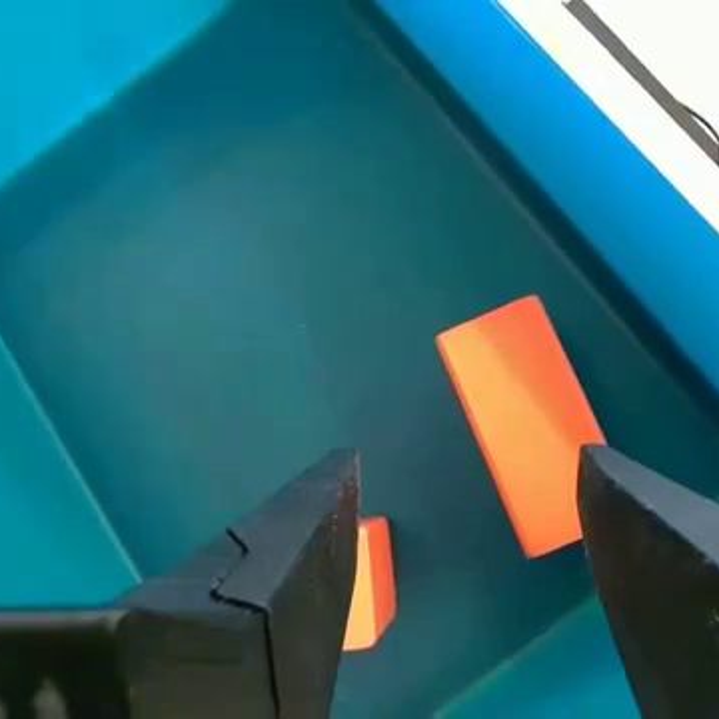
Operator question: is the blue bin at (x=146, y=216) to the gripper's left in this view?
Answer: Yes
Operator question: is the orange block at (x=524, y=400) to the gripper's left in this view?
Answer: No
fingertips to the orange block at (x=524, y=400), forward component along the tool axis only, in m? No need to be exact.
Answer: 0.05 m
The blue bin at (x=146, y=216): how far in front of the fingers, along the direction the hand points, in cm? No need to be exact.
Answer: 13 cm
